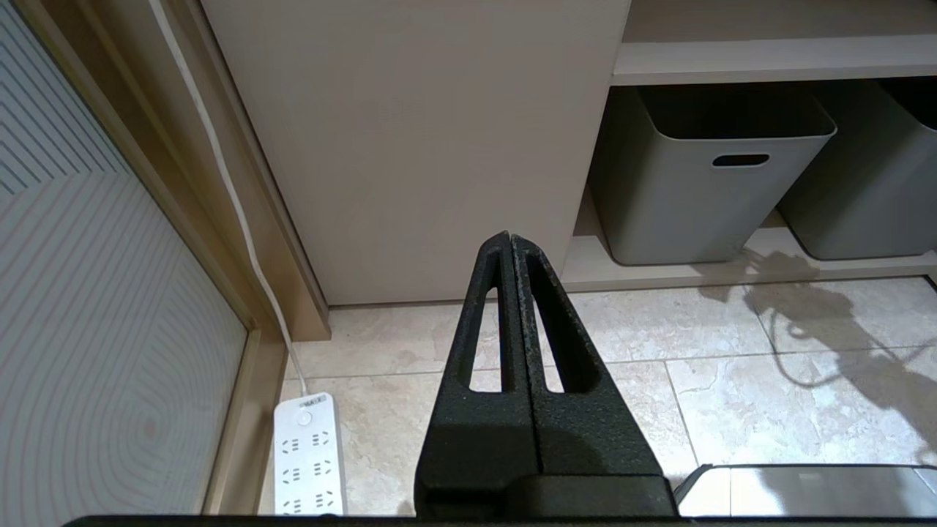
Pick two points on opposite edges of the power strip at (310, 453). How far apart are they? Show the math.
True span ≈ 9.5 cm
Edge pixels: (275, 454), (340, 453)
Span in the image = √((340 - 275)² + (454 - 453)²) = 65 px
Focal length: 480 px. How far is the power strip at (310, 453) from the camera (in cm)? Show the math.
Depth = focal length × true span / span in the image = 480 × 9.5 / 65 = 70.2 cm
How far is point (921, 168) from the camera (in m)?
0.677
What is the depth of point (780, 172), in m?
0.682
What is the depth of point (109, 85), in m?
0.394
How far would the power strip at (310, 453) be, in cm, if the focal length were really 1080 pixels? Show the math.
Depth = focal length × true span / span in the image = 1080 × 9.5 / 65 = 157.8 cm
